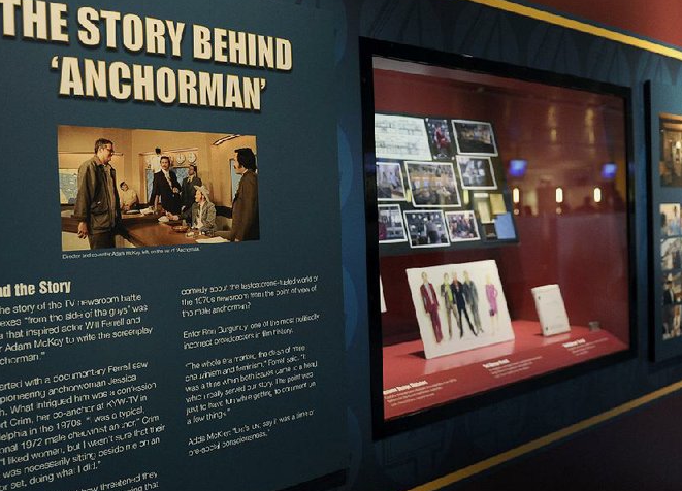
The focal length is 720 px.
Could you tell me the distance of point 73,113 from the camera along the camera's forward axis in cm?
151

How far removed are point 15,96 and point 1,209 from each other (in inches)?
9.1

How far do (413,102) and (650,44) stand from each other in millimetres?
1549

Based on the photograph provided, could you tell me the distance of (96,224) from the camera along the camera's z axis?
1.55 metres

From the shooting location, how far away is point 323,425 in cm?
197

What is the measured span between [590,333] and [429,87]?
1.38 metres

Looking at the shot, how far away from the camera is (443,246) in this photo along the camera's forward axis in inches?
106

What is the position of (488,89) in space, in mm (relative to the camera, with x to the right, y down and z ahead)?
(546, -579, 2679)

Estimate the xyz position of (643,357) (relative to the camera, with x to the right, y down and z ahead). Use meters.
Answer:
(1.38, 0.51, 3.32)

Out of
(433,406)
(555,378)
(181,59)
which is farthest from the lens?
(555,378)

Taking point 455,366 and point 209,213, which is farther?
point 455,366

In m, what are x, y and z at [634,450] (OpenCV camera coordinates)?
(1.32, 0.93, 3.27)

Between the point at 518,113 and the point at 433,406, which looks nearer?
the point at 433,406

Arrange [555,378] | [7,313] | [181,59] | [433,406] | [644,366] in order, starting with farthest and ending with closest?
[644,366] > [555,378] > [433,406] > [181,59] > [7,313]

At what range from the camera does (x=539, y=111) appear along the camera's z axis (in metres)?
2.90

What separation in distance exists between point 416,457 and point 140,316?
3.55ft

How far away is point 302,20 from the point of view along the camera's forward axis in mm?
1915

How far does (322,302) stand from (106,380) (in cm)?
63

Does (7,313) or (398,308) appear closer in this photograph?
(7,313)

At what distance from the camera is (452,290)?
2.73 m

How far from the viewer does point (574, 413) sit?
291cm

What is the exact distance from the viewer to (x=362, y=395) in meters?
2.11

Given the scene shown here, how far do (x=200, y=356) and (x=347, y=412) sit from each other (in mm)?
545
